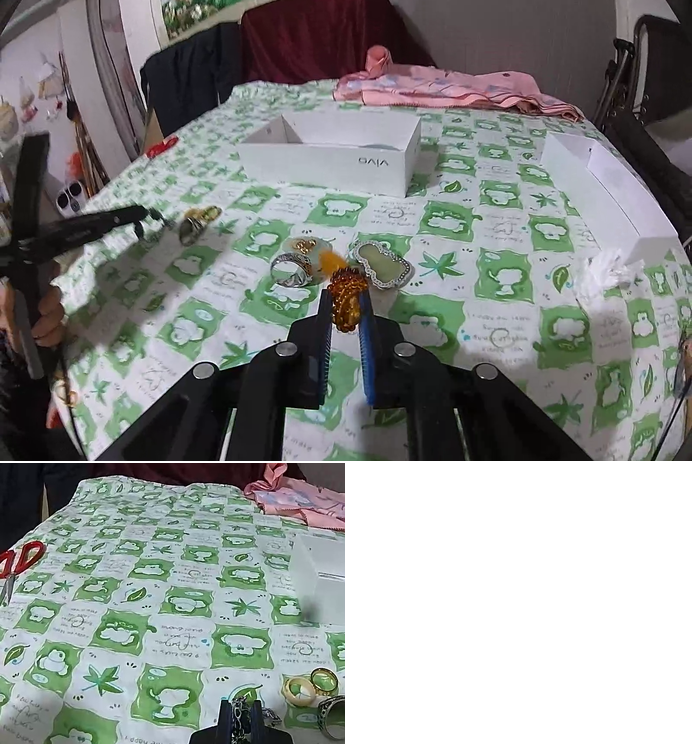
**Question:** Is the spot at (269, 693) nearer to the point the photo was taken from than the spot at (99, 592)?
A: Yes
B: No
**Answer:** A

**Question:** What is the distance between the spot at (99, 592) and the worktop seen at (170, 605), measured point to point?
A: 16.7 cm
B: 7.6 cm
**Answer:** B

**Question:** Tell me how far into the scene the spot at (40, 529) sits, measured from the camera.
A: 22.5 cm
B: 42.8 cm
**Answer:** B

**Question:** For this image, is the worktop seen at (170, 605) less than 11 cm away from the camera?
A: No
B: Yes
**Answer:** A

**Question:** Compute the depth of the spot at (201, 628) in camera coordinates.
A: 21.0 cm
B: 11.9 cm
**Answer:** A

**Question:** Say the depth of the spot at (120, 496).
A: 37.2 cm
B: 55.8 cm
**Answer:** B

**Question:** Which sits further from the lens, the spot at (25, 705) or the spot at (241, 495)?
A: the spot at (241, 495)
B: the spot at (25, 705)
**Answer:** A

